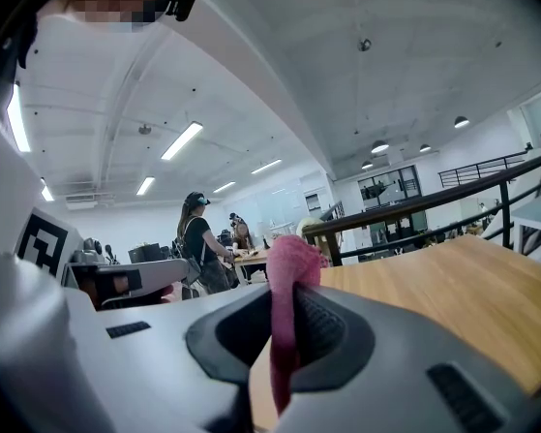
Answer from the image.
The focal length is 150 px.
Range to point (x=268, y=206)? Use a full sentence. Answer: Point (x=268, y=206) lies at roughly 5705 millimetres from the camera.
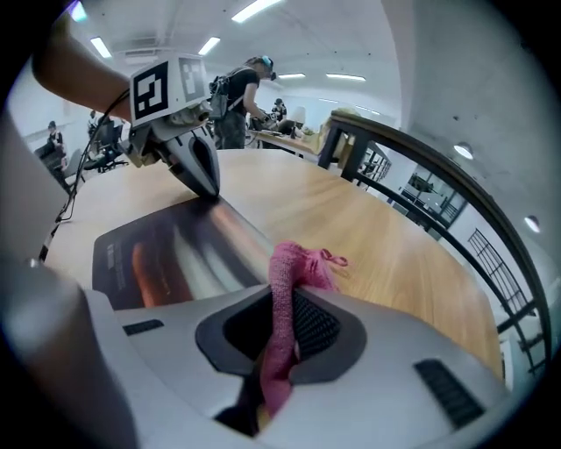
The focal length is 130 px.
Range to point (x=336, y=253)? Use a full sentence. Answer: Point (x=336, y=253) lies at roughly 165 millimetres from the camera.
